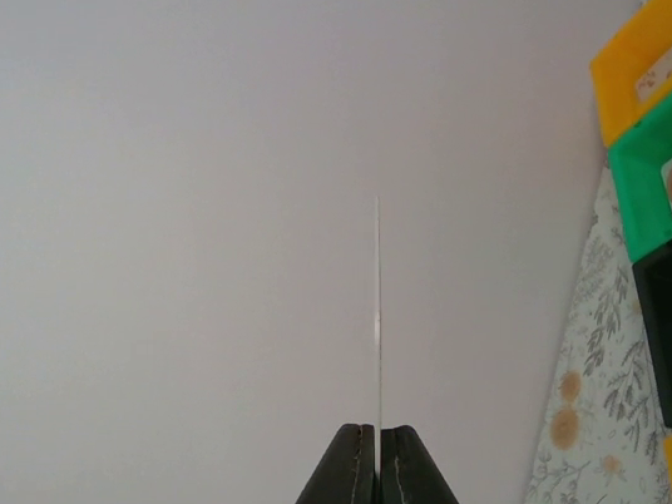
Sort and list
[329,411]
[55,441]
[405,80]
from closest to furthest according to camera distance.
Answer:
[55,441], [329,411], [405,80]

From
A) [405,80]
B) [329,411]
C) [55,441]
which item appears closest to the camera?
[55,441]

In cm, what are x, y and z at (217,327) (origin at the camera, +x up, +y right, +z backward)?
(-6.4, -9.9, -46.2)

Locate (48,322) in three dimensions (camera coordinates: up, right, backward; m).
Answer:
(-0.055, -0.222, -0.432)

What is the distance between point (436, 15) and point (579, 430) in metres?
0.421

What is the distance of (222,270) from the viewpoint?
46.7 centimetres

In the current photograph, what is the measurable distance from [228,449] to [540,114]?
44.6 centimetres

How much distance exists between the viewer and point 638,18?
46.7cm

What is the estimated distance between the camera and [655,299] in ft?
1.153

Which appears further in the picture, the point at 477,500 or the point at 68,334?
the point at 477,500

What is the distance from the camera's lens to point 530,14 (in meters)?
0.564

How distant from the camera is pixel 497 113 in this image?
54.5 centimetres

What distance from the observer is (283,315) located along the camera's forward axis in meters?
0.477

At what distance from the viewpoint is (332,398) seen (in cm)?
48.3

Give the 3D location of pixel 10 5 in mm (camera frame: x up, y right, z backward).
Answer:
(194, -256, -442)

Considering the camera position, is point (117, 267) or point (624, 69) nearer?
point (117, 267)

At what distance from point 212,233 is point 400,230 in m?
0.171

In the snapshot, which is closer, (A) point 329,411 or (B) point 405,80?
(A) point 329,411

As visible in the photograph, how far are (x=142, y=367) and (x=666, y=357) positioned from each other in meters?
0.383

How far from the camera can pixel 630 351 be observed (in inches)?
17.79

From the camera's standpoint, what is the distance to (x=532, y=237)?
0.546m

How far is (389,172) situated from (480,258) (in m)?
0.125

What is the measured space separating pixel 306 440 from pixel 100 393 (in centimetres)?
17.3
